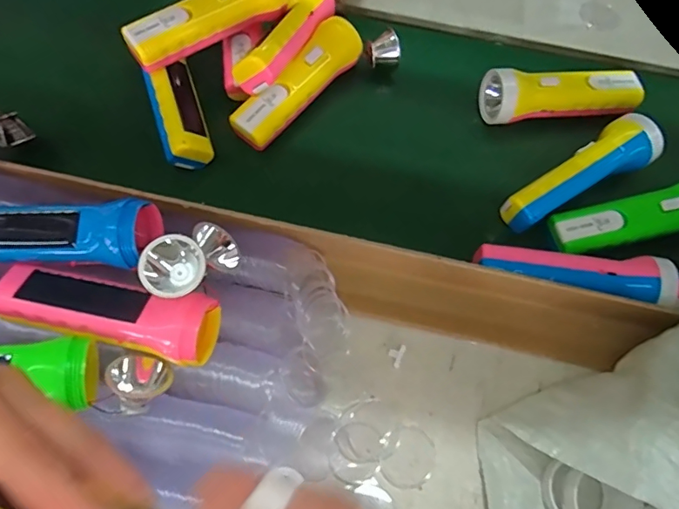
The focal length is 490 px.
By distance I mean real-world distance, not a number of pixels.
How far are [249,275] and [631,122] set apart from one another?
389 millimetres

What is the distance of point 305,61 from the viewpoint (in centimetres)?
49.1

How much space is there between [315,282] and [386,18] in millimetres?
358

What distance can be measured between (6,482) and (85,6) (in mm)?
586

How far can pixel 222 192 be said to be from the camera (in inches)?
20.25

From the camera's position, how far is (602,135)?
479 millimetres

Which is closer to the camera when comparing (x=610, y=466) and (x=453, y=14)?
(x=610, y=466)

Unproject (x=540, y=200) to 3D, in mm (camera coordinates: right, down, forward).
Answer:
(181, -49, 440)

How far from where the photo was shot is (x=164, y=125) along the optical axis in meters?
0.452

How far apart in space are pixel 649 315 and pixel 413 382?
196 mm

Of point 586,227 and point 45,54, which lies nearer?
point 586,227

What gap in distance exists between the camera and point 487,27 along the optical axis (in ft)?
1.887

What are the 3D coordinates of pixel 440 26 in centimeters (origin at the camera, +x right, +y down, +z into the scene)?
(11.9, -26.9, 57.5)

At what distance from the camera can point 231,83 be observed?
49.4 centimetres

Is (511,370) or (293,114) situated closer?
(511,370)

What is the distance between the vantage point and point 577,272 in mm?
413

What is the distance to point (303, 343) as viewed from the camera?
0.391 m

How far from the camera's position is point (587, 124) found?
501 millimetres

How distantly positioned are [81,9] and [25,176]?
27.6 cm

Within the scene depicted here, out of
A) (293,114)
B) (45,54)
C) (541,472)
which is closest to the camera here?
(541,472)

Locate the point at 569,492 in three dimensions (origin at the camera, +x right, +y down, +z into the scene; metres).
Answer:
(0.169, 0.174, 0.357)

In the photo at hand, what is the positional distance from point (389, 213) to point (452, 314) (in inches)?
5.31

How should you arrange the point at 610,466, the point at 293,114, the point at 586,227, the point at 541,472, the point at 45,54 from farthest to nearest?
the point at 45,54 → the point at 293,114 → the point at 586,227 → the point at 541,472 → the point at 610,466
